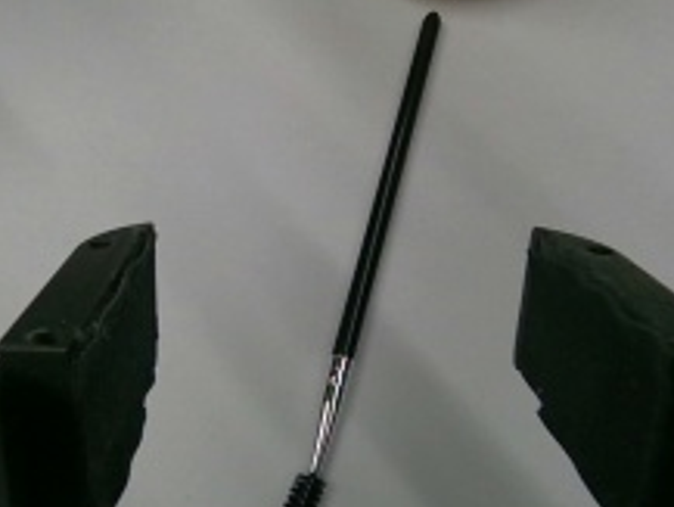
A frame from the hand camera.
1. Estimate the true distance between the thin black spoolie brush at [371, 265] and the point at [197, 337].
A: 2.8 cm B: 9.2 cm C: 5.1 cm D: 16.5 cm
C: 5.1 cm
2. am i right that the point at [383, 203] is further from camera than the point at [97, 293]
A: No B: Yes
B: Yes
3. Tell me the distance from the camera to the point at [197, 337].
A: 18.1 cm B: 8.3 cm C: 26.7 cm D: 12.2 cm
A: 18.1 cm
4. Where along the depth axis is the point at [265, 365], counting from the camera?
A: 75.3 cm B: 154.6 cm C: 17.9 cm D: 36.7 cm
C: 17.9 cm
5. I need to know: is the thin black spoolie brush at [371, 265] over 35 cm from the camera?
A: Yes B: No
B: No
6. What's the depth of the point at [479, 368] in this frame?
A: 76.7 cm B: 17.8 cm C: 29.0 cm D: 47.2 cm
B: 17.8 cm
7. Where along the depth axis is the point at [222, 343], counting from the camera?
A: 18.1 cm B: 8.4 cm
A: 18.1 cm
